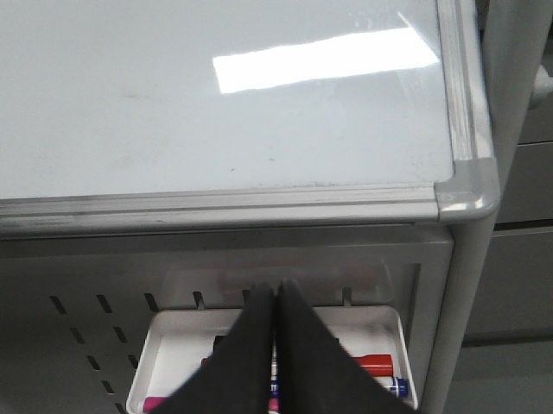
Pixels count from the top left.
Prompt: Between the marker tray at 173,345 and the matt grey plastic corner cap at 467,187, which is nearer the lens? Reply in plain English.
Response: The matt grey plastic corner cap, by the look of it.

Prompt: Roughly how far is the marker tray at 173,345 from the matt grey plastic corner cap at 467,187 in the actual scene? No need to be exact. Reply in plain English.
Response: Close to 255mm.

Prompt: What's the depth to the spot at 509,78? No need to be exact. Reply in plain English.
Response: Maybe 225mm.

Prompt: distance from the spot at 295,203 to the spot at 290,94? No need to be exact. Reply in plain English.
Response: About 65mm apart.

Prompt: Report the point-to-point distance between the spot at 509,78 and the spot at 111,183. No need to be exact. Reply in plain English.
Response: The distance is about 225mm.

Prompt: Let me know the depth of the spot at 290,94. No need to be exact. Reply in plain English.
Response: Depth: 246mm.

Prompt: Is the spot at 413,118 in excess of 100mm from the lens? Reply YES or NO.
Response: YES

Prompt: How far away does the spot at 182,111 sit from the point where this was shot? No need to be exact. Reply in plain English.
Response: 249mm or so.

